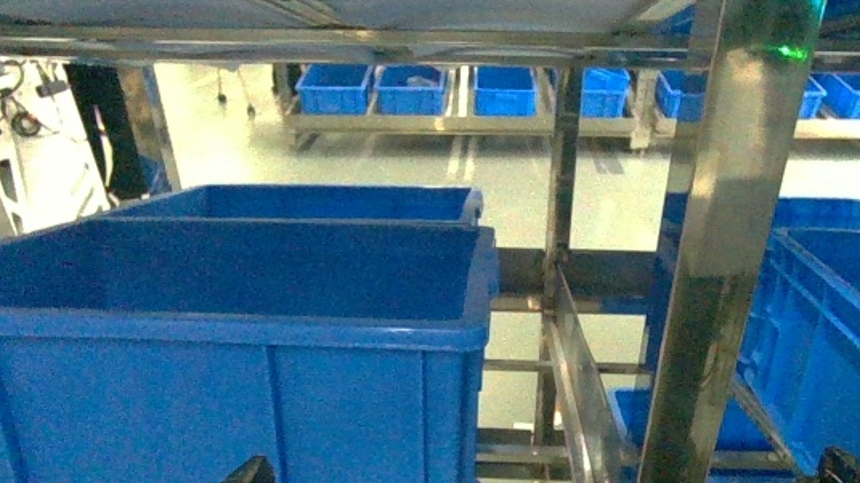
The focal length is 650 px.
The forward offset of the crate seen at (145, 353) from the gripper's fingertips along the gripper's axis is 27.9 cm.
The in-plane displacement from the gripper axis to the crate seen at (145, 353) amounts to 23.2 cm left and 16.5 cm down.
